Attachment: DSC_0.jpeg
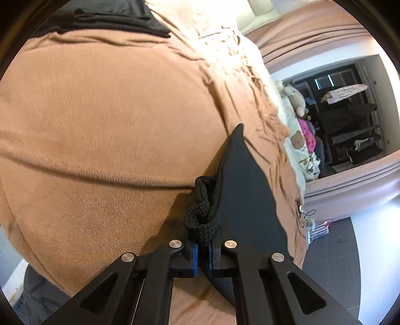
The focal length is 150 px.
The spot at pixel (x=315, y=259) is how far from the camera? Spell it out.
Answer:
fifty inches
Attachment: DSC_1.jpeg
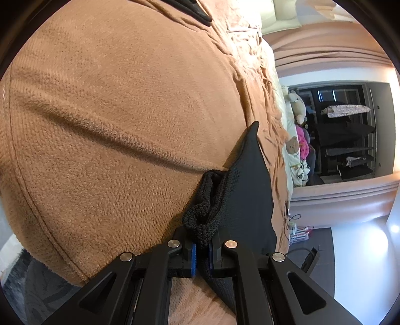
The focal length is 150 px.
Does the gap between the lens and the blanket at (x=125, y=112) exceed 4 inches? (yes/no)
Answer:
no
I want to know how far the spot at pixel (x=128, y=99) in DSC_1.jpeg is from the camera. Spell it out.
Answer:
three inches
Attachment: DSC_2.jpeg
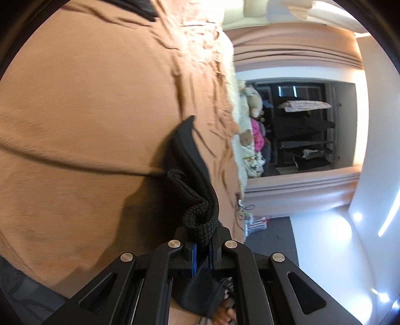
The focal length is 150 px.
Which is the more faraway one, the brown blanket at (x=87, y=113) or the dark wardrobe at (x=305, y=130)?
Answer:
the dark wardrobe
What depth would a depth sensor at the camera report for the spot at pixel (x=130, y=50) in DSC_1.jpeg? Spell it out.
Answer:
three inches
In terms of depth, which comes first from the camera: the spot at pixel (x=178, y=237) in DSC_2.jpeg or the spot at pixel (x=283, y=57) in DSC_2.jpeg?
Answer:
the spot at pixel (x=178, y=237) in DSC_2.jpeg
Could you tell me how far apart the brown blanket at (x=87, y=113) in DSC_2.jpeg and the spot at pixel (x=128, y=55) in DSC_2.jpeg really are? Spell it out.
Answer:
four inches
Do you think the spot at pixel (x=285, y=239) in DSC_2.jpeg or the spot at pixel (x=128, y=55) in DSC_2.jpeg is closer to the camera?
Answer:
the spot at pixel (x=128, y=55) in DSC_2.jpeg
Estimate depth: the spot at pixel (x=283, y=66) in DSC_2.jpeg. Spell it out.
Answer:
forty-five inches
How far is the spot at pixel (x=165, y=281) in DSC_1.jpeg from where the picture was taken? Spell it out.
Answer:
two inches
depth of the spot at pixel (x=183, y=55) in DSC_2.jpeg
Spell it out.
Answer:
thirteen inches
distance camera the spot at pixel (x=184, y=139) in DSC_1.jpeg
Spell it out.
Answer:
five inches
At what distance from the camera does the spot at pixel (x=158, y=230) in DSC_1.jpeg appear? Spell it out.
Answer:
four inches
